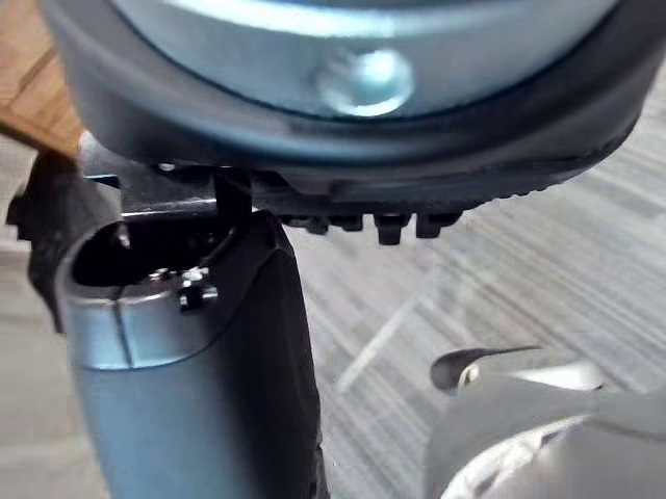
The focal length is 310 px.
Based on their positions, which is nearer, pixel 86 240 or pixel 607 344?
pixel 86 240

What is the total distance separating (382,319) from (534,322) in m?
0.27

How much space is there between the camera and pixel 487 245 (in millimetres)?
590

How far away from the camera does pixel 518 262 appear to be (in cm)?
56.6

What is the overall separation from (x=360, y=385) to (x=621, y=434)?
47.8cm

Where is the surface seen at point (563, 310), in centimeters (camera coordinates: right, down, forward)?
(37.8, 9.6, 52.9)

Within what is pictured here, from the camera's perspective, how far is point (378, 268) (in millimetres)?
666

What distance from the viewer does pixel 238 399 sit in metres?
0.06

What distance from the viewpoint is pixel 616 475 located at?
0.595 feet

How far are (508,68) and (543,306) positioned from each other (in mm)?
602

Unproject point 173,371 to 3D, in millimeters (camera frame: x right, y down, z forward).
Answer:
(-26, 18, 49)

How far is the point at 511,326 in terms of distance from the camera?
0.55 m

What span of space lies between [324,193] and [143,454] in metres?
0.06

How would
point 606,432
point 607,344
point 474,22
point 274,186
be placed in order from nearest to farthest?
point 474,22 < point 274,186 < point 606,432 < point 607,344

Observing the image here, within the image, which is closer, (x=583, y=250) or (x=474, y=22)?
(x=474, y=22)

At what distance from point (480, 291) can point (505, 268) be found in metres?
0.06

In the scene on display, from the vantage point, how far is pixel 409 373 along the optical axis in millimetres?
590

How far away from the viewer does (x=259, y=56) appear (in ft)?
0.15

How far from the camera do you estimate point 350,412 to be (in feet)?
2.04

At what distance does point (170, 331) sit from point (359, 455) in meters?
0.67

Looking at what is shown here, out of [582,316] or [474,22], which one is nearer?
[474,22]

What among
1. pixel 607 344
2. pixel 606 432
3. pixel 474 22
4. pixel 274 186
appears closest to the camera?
pixel 474 22

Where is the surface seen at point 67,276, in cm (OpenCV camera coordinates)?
(-4.6, 0.4, 5.2)
